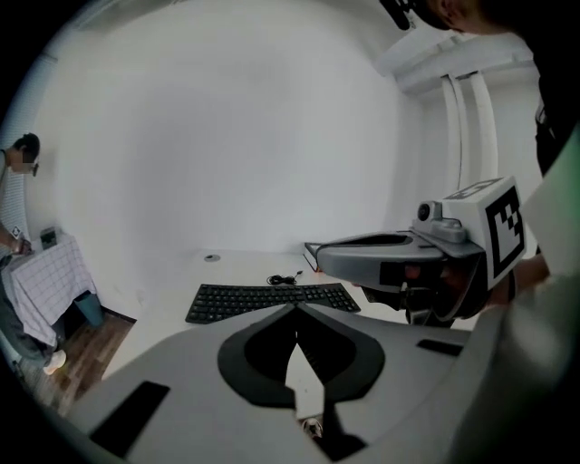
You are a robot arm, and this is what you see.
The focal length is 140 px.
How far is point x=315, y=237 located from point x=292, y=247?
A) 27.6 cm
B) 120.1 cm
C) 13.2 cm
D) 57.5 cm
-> C) 13.2 cm
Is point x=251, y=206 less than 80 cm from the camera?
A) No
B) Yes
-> B) Yes
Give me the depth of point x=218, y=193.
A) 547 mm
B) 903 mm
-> A) 547 mm
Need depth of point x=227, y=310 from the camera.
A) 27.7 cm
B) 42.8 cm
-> A) 27.7 cm
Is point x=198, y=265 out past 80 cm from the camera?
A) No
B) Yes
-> A) No
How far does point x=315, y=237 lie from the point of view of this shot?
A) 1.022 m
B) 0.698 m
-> B) 0.698 m
